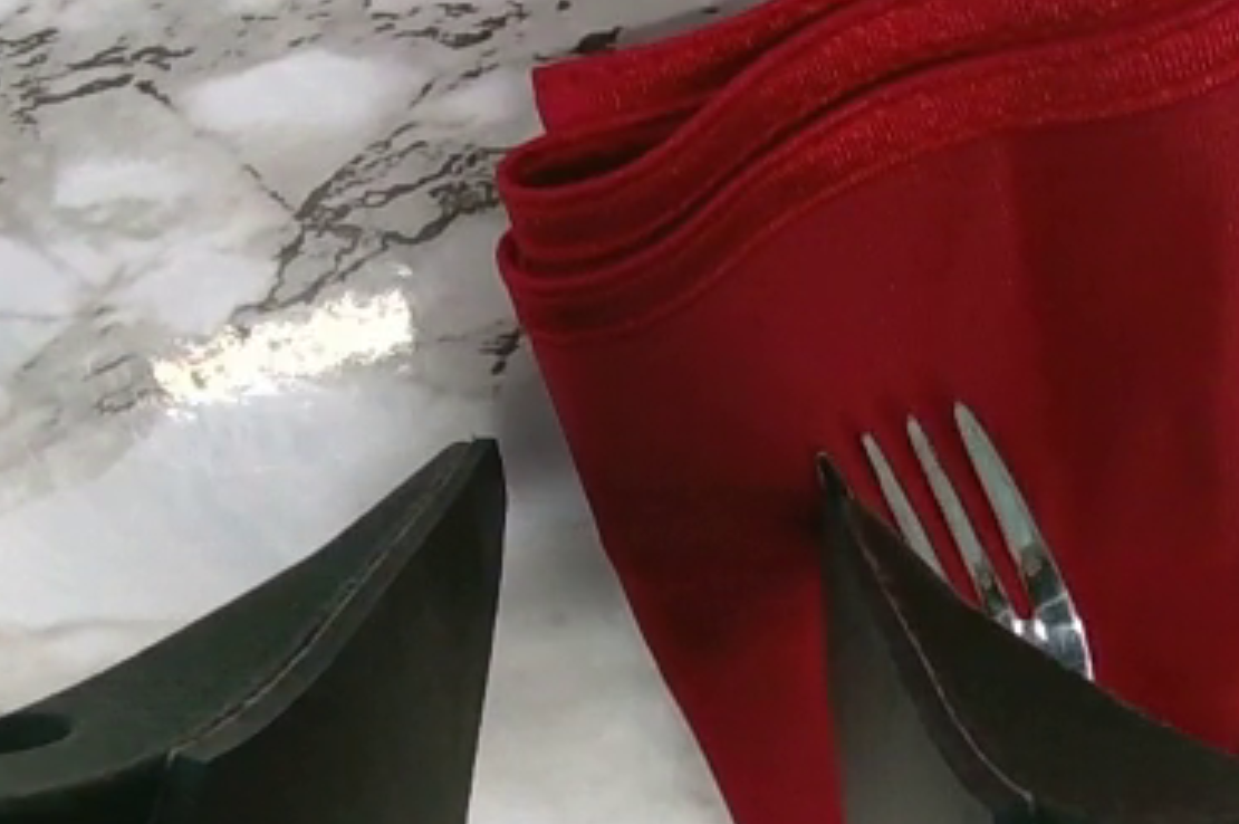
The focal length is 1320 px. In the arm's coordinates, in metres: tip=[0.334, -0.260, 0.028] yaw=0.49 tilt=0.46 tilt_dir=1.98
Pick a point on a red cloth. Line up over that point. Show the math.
Red cloth: at (986, 169)
Spot straight below the gripper: (646, 528)
Error right in the picture ≈ 0.036 m
Error up in the picture ≈ 0.041 m
Picture right, in the arm's axes = (cos(yaw), sin(yaw)) = (cos(0.49), sin(0.49)) = (0.882, 0.471)
Picture up, in the arm's axes = (-sin(yaw), cos(yaw)) = (-0.471, 0.882)
Move = error right × picture right + error up × picture up = 0.036 × (0.882, 0.471) + 0.041 × (-0.471, 0.882) = (0.012, 0.053) m
New position = tip + move = (0.334, -0.260) + (0.012, 0.053) = (0.346, -0.207) m
Length of the move = √(0.012² + 0.053²) = 0.054 m
Lined up to begin with (within 0.02 m)? 0.054 ≥ 0.02, so no
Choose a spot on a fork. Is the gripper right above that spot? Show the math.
Fork: at (1046, 611)
Spot straight below the gripper: (646, 528)
Error right in the picture ≈ 0.047 m
Error up in the picture ≈ -0.012 m
Picture right, in the arm's axes = (cos(yaw), sin(yaw)) = (cos(0.49), sin(0.49)) = (0.882, 0.471)
Picture up, in the arm's axes = (-sin(yaw), cos(yaw)) = (-0.471, 0.882)
Move = error right × picture right + error up × picture up = 0.047 × (0.882, 0.471) + (-0.012) × (-0.471, 0.882) = (0.047, 0.012) m
New position = tip + move = (0.334, -0.260) + (0.047, 0.012) = (0.381, -0.248) m
Length of the move = √(0.047² + 0.012²) = 0.049 m
Lined up (within 0.02 m)? 0.049 ≥ 0.02, so no
